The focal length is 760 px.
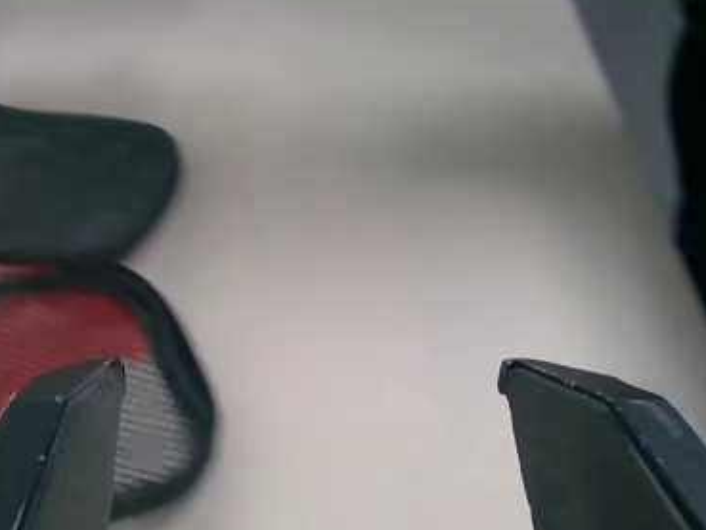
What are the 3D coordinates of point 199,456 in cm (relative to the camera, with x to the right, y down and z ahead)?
(-4.8, 6.0, 23.1)

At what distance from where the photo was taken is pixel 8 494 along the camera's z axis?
0.204 ft

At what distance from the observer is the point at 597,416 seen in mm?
82

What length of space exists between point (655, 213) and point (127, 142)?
241 mm

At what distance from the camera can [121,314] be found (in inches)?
10.97

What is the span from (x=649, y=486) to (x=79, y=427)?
57 millimetres

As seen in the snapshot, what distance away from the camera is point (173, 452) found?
23.5 centimetres

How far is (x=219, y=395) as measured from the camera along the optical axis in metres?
0.258

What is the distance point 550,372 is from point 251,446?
164 millimetres

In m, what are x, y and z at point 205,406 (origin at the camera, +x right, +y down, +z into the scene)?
(-0.048, 0.047, 0.245)

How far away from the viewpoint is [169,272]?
30.2 cm

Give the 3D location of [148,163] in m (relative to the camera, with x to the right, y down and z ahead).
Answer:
(-0.096, -0.047, 0.350)

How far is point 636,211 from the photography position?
342mm

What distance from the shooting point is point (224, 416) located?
0.252 metres

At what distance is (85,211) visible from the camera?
325 millimetres

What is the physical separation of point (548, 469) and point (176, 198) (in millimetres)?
272

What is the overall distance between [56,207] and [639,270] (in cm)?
24.5
